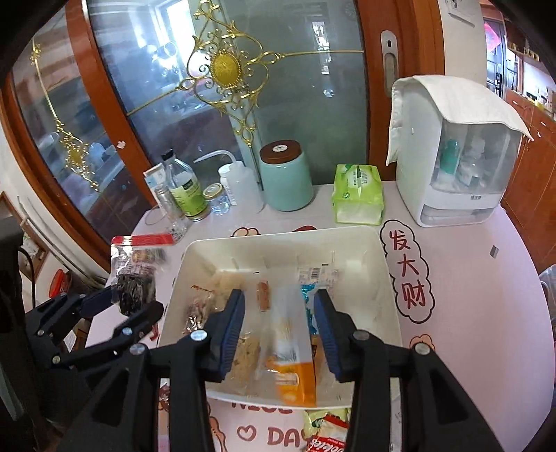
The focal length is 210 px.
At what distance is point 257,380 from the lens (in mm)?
253

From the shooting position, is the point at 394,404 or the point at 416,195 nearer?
the point at 394,404

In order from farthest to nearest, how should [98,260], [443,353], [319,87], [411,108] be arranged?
[98,260]
[319,87]
[411,108]
[443,353]

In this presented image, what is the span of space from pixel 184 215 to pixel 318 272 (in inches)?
15.10

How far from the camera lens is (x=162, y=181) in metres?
0.51

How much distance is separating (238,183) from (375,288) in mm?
335

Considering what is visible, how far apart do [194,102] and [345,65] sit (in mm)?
346

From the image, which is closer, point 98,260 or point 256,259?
point 256,259

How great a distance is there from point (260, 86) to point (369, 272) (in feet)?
1.40

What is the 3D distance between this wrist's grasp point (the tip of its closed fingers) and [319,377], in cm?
18.0

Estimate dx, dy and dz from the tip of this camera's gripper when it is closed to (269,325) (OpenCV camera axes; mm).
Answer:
(-16, 99, 187)

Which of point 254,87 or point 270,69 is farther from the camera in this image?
point 254,87

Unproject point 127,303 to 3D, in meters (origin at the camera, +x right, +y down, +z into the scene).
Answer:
(-0.130, 0.055, 0.142)

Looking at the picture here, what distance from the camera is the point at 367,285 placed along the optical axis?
1.066ft

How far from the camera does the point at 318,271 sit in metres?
0.33

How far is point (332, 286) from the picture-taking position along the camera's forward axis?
30.6cm

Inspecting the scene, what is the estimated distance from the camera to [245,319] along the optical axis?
1.092 ft

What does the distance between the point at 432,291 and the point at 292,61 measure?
20.19 inches

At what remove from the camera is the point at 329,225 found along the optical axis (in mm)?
429

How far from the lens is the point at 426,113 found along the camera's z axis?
0.733 ft

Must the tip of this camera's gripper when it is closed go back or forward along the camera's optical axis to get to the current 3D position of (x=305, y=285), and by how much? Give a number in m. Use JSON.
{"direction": "forward", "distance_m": 0.179}

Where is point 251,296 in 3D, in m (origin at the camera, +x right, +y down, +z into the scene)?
(-0.047, 0.099, 0.357)

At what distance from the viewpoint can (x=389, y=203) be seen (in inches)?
17.04

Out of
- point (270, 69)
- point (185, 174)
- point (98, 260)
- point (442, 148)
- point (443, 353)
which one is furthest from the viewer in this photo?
point (98, 260)

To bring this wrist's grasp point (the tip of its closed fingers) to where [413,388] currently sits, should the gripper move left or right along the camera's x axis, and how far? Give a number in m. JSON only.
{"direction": "right", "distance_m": 0.046}

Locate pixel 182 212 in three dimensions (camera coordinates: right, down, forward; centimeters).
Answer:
(-24.7, -7.0, 50.7)

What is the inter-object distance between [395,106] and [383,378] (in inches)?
17.12
